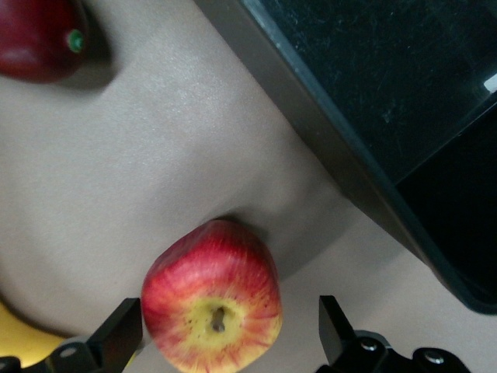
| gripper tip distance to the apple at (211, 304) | 1.5 inches |
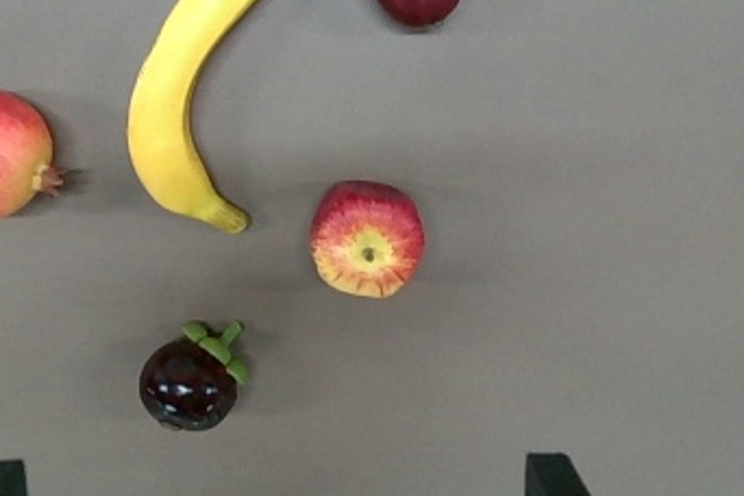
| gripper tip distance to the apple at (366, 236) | 12.8 inches |
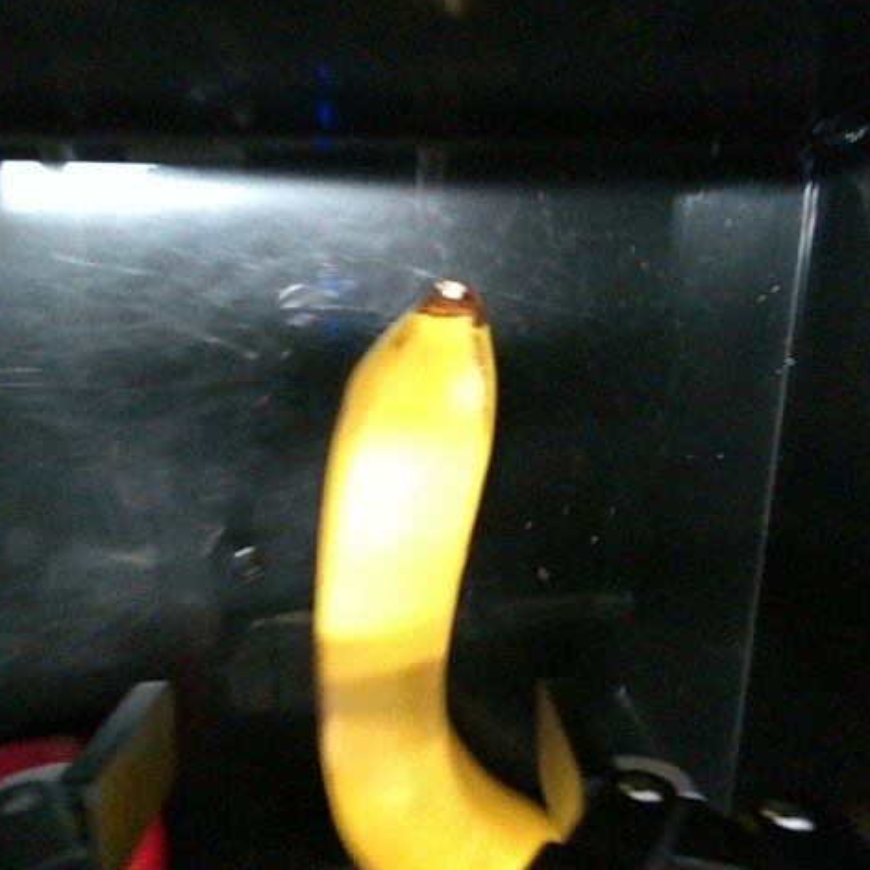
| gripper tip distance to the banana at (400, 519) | 1.8 inches |
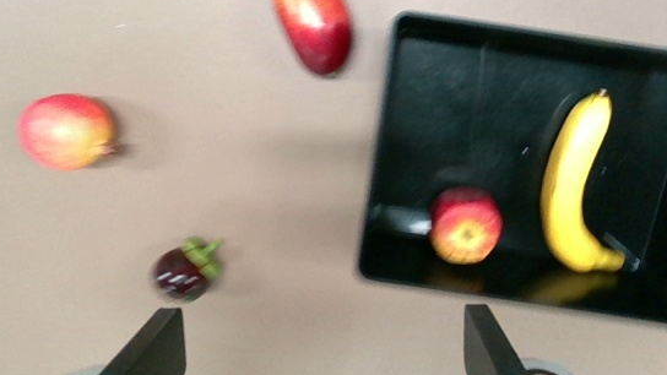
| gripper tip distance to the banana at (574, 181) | 15.0 inches |
